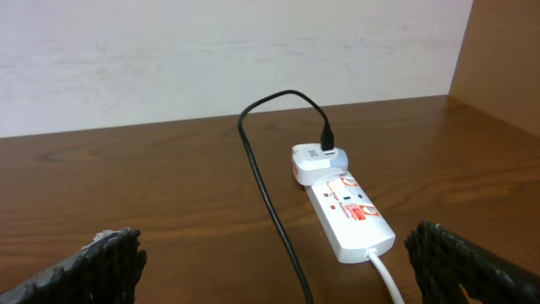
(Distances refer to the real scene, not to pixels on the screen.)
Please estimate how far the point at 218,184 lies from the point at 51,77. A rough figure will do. The distance is about 41 centimetres.
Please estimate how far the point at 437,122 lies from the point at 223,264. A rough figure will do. The distance is about 49 centimetres.
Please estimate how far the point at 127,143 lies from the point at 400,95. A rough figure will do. The distance is about 61 centimetres.
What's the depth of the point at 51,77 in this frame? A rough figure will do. Approximately 52 centimetres.
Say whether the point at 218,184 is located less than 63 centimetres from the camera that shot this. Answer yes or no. Yes
